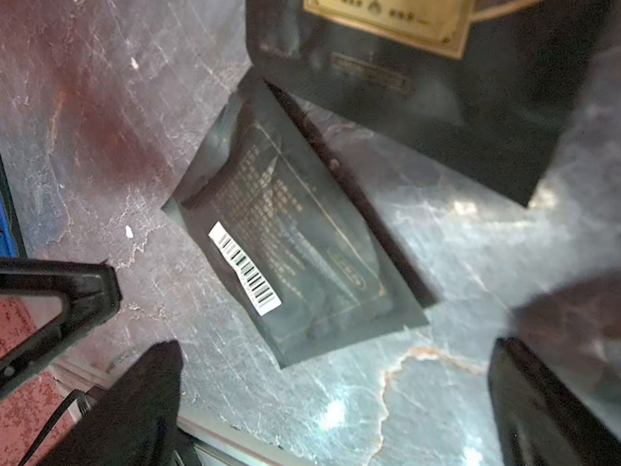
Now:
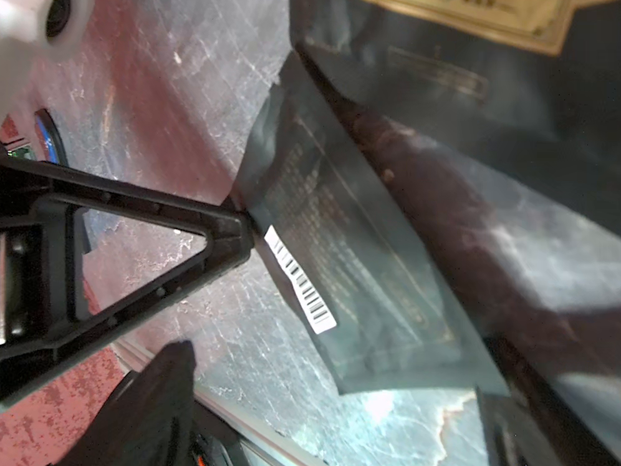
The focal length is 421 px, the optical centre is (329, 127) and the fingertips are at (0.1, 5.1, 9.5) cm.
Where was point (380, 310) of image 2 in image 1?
[324, 282]
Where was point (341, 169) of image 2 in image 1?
[296, 163]
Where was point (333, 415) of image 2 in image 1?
[287, 398]
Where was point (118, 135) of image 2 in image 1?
[67, 142]
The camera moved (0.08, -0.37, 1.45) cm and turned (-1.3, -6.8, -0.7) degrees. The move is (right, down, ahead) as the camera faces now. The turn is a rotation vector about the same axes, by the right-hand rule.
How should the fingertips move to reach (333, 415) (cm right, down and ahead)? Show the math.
In image 1: (287, 398)
Lens distortion: small
With the camera's turn undone = (287, 398) rotated by (1.3, 6.8, 0.7) degrees = (334, 383)
Parallax in y = 383 - 415 = -32 px
Pixels from centre = 383 - 127 = 256 px
Depth = (focal length · move down - pixels from centre · move ahead) / parallax = (421 · (-0.37) - 256 · 1.45) / (-32) = (-155.77 - 371.2) / (-32) = -526.97 / (-32) = 16.5 cm
Right of the camera ≈ 0.2 cm
Down from the camera ≈ 10.6 cm
Offset = (right, down, depth) - fingertips = (0.2, 10.6, 16.5) - (0.1, 5.1, 9.5) = (0.1, 5.5, 7.0) cm
Would the fingertips close on that exact spot? no
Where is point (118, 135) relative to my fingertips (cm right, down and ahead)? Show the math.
In image 1: (67, 142)
Lens distortion: small
With the camera's turn undone = (67, 142) rotated by (1.3, 6.8, 0.7) degrees = (132, 129)
Parallax in x = 132 - 118 = 14 px
Pixels from centre = 132 - 329 = -197 px
Depth = (focal length · move right - pixels from centre · move ahead) / parallax = (421 · 0.08 - (-197) · 1.45) / 14 = (33.68 - (-285.65)) / 14 = 319.33 / 14 = 22.8 cm
Right of the camera = (x - centre x) · depth / focal length = (118 - 329) · 22.8 / 421 = -11.4 cm
Down from the camera = (y - centre y) · depth / focal length = (135 - 127) · 22.8 / 421 = 0.4 cm
Offset = (right, down, depth) - fingertips = (-11.4, 0.4, 22.8) - (0.1, 5.1, 9.5) = (-11.5, -4.7, 13.3) cm
Would the fingertips close on that exact spot? no
